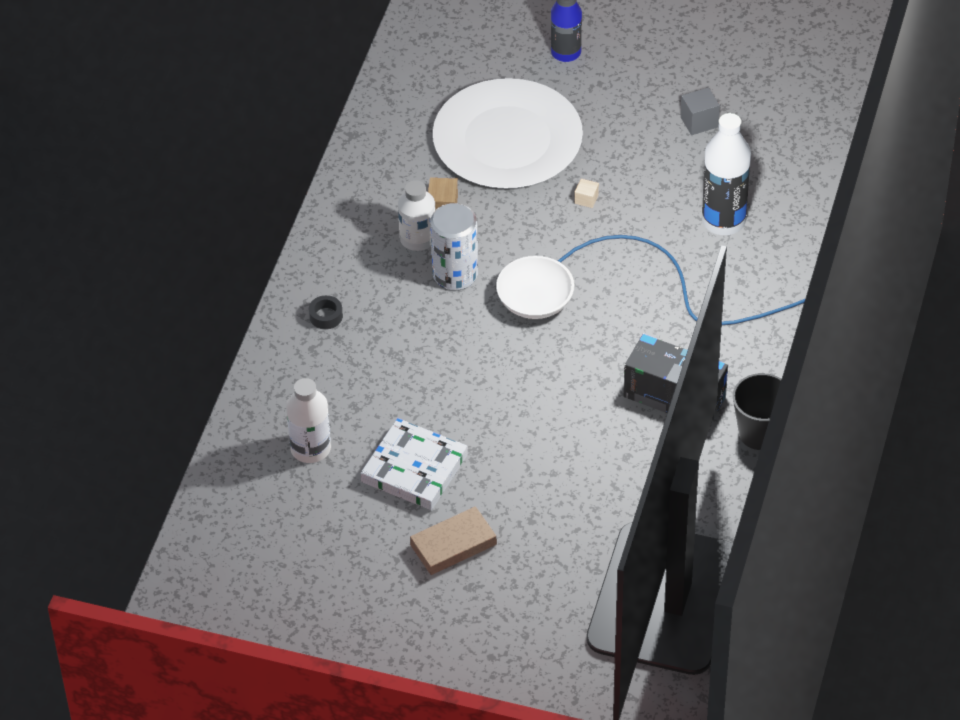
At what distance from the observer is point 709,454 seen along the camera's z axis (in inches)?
174.92

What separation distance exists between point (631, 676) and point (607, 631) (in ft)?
0.559

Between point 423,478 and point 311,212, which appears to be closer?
point 423,478

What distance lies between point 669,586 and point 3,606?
1616mm

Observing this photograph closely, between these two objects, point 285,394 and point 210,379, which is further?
point 210,379

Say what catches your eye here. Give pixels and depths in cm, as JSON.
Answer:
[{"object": "plate", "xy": [507, 133], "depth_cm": 482.9}]

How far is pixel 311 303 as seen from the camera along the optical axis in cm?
460.3

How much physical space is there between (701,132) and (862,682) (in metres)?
1.043

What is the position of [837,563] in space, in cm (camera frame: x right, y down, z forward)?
(56.7, 32.3, 508.4)

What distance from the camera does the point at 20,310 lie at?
584.8 cm

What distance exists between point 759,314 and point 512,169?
455mm

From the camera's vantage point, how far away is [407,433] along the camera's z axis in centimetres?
444.7

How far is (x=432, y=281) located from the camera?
465.1cm

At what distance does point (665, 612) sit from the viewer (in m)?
4.264

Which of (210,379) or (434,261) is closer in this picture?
(434,261)

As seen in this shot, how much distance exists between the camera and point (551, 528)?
4367 mm

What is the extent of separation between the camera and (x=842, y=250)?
3990mm

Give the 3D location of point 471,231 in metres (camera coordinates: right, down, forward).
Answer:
(-0.012, -0.183, 4.554)
